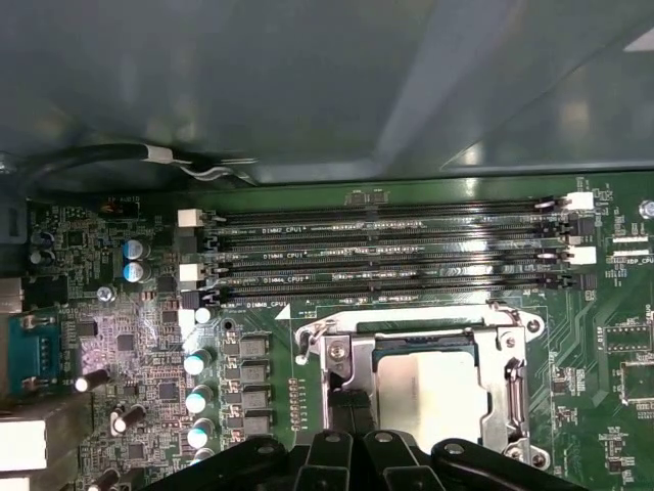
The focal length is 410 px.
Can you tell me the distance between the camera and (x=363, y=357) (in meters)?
0.160

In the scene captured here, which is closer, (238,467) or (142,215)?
(238,467)

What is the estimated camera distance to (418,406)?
15.9cm

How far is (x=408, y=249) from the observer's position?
166 millimetres

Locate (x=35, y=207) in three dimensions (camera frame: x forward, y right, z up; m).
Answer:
(0.167, -0.121, 0.018)

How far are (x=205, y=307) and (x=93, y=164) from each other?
6.6 centimetres

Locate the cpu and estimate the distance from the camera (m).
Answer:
(434, 385), 0.159 m

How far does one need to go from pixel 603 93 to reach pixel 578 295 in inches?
4.22

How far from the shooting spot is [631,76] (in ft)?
0.258

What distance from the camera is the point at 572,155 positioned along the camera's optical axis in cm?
14.8

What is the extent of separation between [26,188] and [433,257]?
14.0cm

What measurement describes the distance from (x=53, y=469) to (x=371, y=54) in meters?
0.179

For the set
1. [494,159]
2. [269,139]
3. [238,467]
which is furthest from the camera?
[494,159]

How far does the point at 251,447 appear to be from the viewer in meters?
0.103

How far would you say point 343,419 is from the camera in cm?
13.3

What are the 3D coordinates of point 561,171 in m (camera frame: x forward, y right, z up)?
(0.166, 0.098, 0.032)

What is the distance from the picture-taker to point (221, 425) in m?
0.166

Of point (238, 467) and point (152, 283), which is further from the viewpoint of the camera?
point (152, 283)
